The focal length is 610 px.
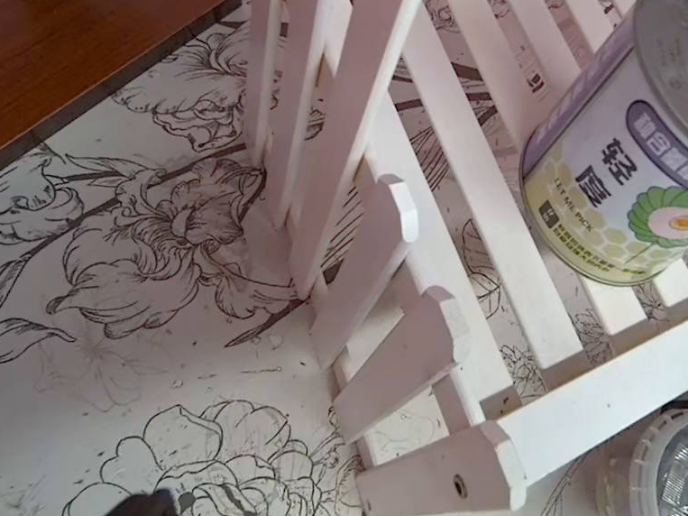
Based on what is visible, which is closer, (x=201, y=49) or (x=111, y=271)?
(x=111, y=271)

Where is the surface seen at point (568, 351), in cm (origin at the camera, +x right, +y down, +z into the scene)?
(8.0, 3.1, 20.7)

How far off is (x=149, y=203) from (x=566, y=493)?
26.5 cm

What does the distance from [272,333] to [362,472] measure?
79 millimetres

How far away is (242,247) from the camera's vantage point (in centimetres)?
34.3

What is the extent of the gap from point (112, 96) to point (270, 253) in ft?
0.396

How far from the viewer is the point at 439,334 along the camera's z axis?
0.555 ft

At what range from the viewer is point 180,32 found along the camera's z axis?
0.369 m

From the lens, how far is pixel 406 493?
235 millimetres

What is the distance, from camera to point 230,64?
1.247 feet

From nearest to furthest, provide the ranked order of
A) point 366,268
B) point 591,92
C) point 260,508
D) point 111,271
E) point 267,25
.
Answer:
1. point 591,92
2. point 366,268
3. point 267,25
4. point 260,508
5. point 111,271

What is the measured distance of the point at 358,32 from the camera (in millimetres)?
168

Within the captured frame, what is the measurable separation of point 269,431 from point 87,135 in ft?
0.575

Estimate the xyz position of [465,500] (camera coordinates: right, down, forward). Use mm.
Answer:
(37, 66, 182)

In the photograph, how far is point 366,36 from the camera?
163 mm

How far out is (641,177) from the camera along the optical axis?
16.8cm

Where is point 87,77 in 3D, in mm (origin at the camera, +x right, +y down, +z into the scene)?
(-131, -92, 348)

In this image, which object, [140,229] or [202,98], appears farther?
[202,98]

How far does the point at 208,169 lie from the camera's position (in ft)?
1.169

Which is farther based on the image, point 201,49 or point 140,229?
point 201,49

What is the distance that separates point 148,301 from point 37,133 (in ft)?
0.324

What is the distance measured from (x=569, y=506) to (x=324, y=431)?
136mm

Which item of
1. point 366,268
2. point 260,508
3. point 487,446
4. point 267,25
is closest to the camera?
point 487,446
